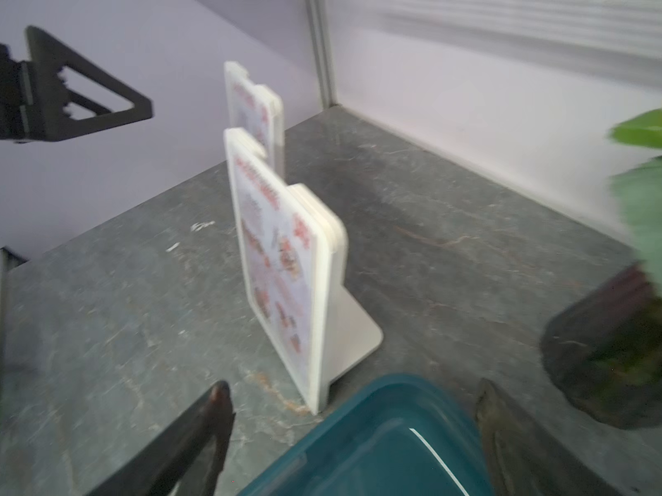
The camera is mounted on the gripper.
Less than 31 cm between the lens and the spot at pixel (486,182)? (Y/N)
N

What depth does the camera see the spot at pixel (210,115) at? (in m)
0.603

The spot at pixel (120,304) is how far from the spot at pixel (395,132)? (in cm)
57.4

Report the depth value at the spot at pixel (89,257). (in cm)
50.2

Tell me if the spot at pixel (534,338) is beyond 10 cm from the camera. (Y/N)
Y

